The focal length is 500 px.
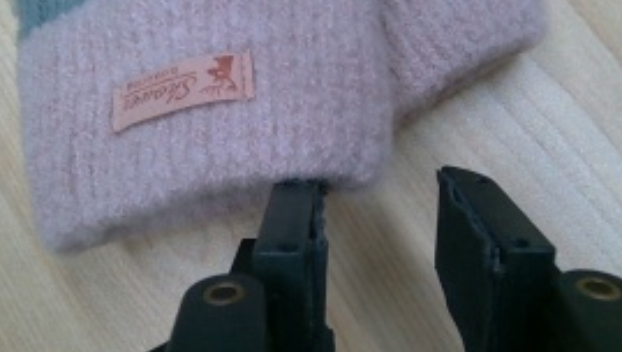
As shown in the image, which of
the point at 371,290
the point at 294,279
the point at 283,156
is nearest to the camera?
the point at 294,279

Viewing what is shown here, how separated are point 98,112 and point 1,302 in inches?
2.31

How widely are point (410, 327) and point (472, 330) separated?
0.05 metres

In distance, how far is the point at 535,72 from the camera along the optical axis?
130 millimetres

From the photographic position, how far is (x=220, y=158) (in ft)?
0.33

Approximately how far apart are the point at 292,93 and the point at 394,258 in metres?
0.05

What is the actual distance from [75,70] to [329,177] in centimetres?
6.4

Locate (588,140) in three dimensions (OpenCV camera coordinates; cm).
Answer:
(7.2, -0.9, 12.7)

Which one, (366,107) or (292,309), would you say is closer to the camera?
(292,309)

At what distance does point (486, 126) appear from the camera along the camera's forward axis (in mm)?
129

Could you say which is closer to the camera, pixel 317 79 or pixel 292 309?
pixel 292 309

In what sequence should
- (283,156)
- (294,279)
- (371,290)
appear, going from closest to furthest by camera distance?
(294,279)
(283,156)
(371,290)

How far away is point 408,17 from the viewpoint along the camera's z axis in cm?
11.6

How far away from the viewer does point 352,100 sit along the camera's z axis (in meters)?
0.10

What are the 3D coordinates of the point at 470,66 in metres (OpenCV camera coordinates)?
(0.037, -0.026, 0.115)

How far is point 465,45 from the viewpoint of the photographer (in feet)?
0.37

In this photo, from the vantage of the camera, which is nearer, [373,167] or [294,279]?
[294,279]

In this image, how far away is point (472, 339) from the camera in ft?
0.26

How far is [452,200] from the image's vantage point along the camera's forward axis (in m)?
0.09

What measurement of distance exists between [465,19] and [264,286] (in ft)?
0.27

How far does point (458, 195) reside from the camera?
0.09m

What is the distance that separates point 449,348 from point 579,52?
3.34 inches

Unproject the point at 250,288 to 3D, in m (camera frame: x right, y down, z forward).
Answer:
(-0.008, 0.015, 0.068)
